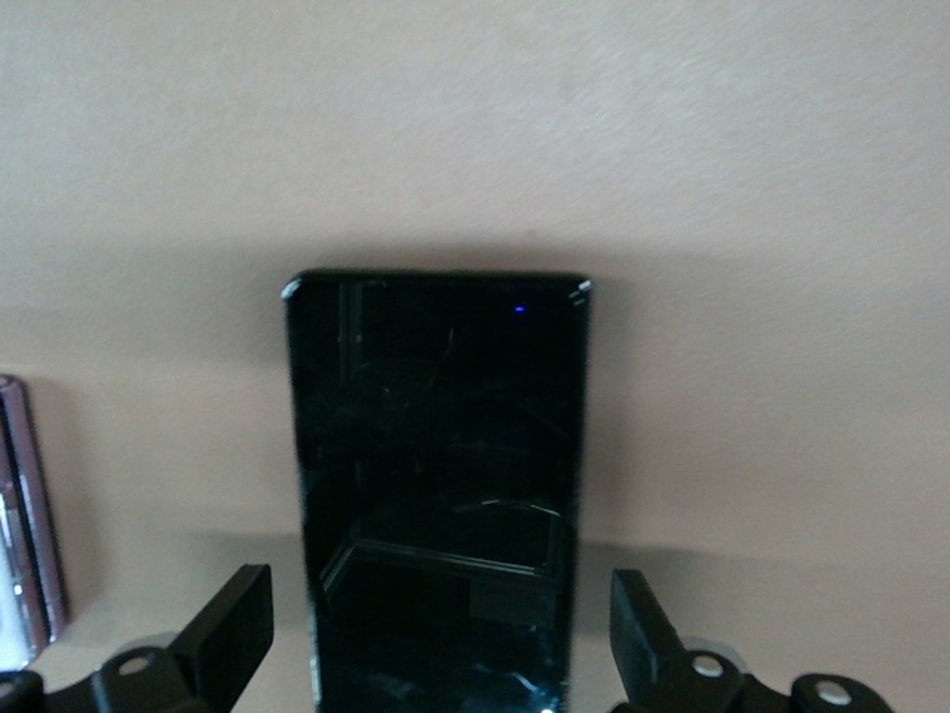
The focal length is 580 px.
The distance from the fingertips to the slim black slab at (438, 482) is 0.042 m.
